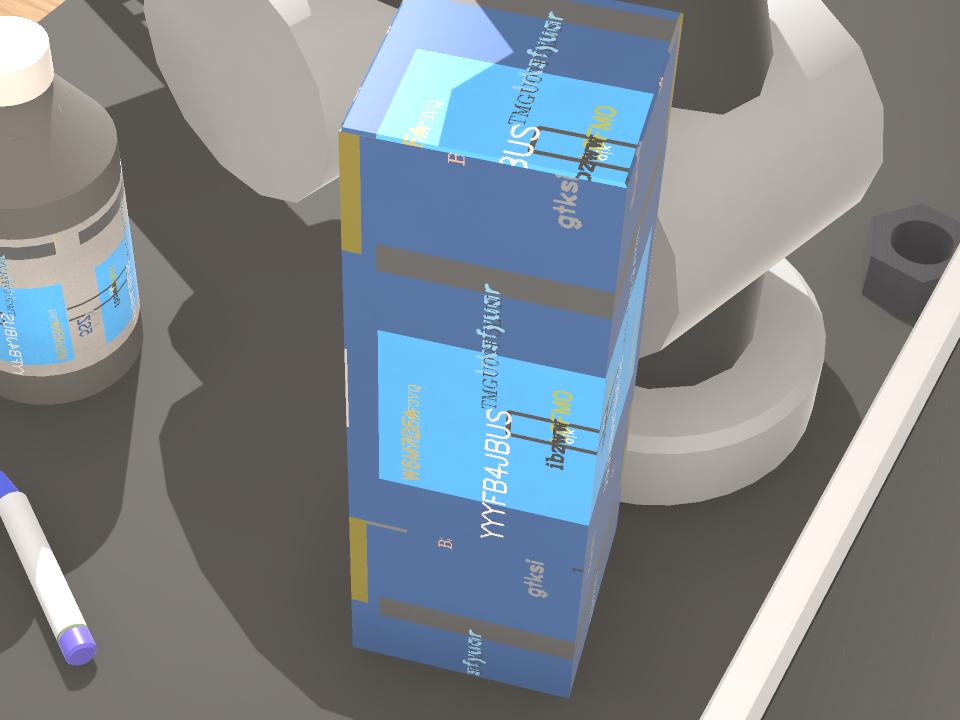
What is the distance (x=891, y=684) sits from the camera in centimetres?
47.4

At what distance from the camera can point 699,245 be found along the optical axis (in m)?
0.585

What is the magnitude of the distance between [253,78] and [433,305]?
161mm

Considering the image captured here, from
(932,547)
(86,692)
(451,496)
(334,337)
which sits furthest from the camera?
(334,337)

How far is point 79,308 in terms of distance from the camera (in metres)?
0.670

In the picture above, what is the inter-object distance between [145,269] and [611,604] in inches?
9.06

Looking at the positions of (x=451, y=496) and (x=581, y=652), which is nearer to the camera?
(x=451, y=496)

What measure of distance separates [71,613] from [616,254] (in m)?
0.244

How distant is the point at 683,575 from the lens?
0.654m

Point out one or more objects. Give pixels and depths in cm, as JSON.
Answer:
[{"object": "pen", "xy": [45, 575], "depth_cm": 63.3}]

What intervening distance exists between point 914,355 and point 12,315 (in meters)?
0.342

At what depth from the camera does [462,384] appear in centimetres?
52.6

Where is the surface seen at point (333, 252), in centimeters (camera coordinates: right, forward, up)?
(-5.7, 75.7, 4.2)

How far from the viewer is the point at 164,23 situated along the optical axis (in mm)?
659

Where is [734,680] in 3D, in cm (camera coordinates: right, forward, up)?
(4.9, 37.7, -6.2)

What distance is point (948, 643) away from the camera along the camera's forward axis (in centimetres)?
52.4

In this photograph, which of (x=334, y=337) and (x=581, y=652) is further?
(x=334, y=337)

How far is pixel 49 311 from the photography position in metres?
0.665
